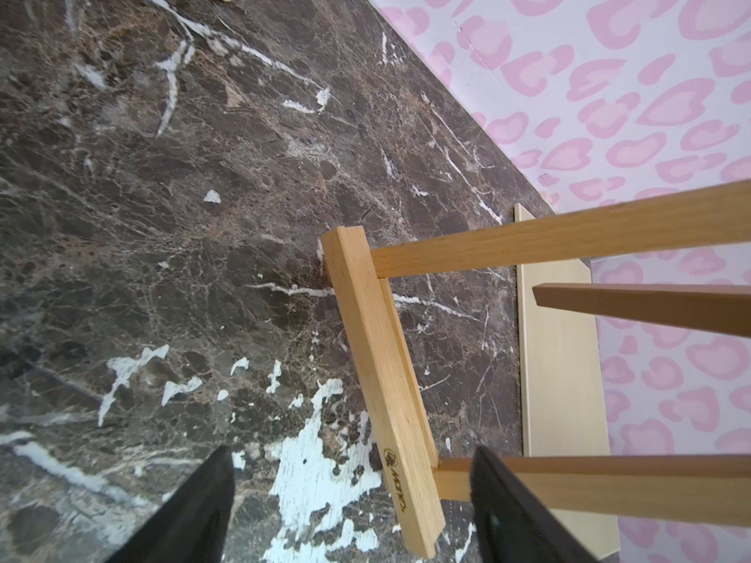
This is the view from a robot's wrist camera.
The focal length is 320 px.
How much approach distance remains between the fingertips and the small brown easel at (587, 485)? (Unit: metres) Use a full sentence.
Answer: The forward offset of the small brown easel at (587, 485) from the gripper's fingertips along the approach axis is 0.034 m.
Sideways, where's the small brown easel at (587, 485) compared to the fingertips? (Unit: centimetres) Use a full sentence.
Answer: Lining my fingers up with the small brown easel at (587, 485) takes a sideways move of 11.6 cm to the right.
